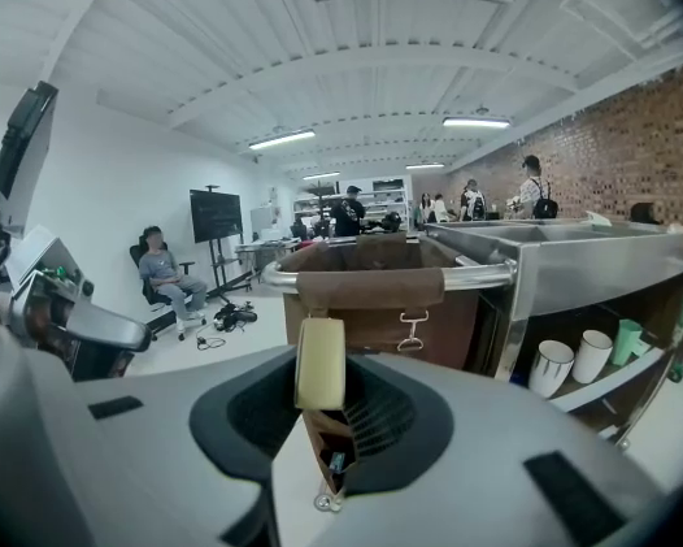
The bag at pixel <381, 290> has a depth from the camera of 20cm.
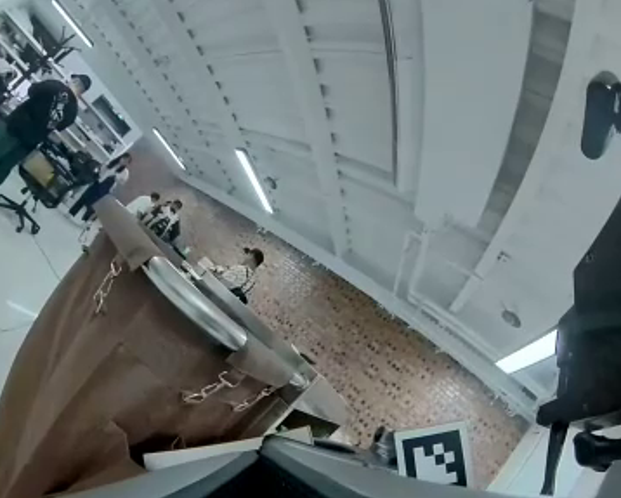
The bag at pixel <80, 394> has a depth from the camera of 17cm.
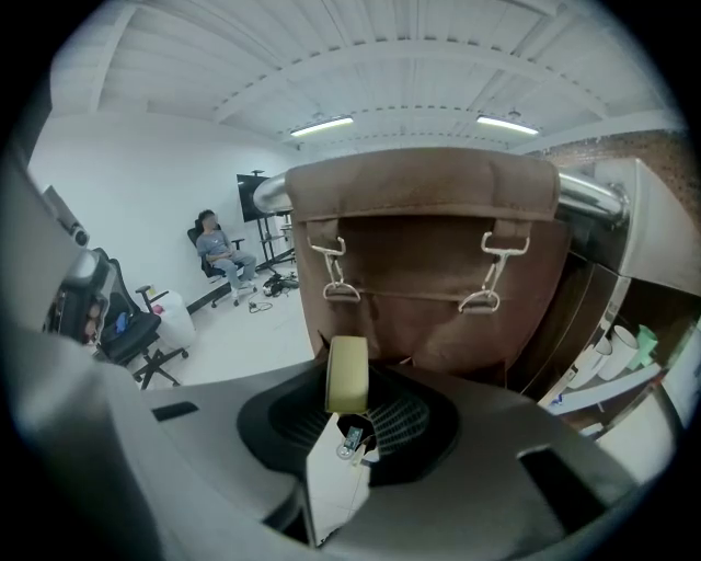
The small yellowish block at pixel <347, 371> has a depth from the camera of 9cm.
